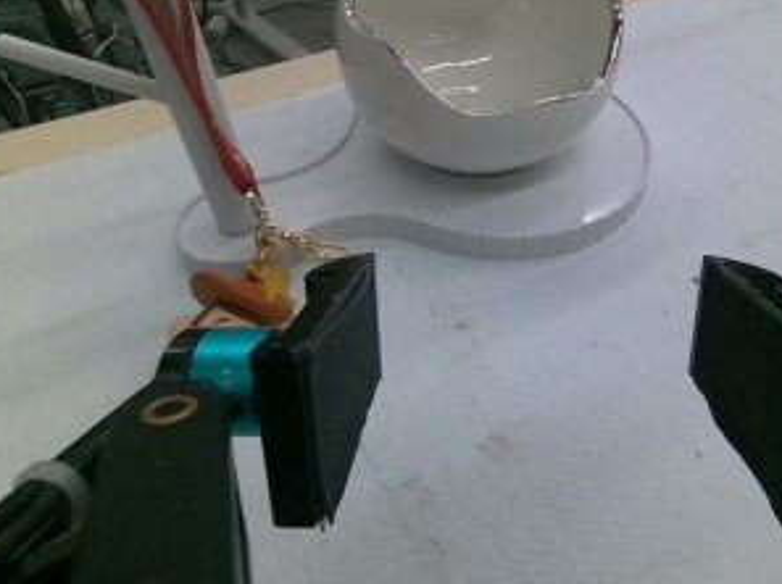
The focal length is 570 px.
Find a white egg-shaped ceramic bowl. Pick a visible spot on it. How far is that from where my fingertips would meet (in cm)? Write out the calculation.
Where the fingertips would meet: pixel (534, 300), depth ≈ 11.2 cm
White egg-shaped ceramic bowl: pixel (480, 32), depth ≈ 32.0 cm
Ahead = object depth - fingertip depth = 32.0 - 11.2 = 20.8 cm
Right of the fingertips ≈ -1.0 cm
Down from the fingertips ≈ -13.8 cm
Distance = sqrt(ahead^2 + right^2 + down^2) = sqrt(20.8^2 + (-1.0)^2 + (-13.8)^2) = 25.0 cm
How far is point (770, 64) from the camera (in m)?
0.424
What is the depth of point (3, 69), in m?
1.168
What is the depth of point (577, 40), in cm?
28.4
